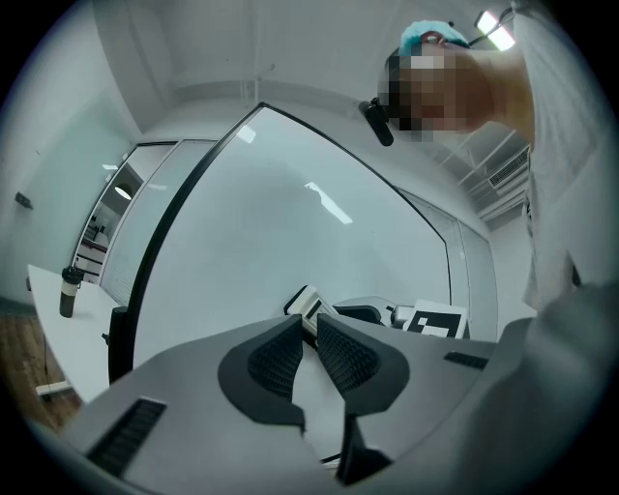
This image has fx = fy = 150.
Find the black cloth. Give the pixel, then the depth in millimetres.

Can't see any black cloth

Locate the whiteboard and estimate the distance from the camera (millimetres).

(289, 223), 265 mm

